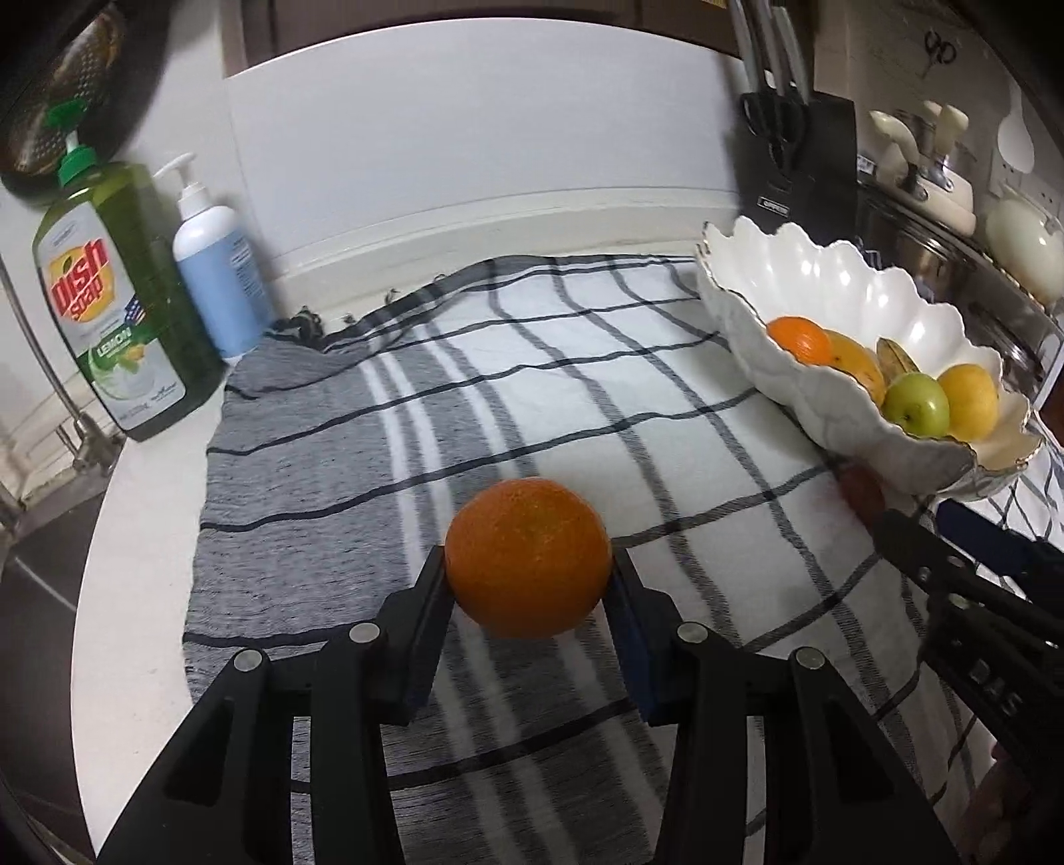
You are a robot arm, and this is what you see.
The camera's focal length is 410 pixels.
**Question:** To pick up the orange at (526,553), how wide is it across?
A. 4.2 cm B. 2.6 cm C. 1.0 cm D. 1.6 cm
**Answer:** A

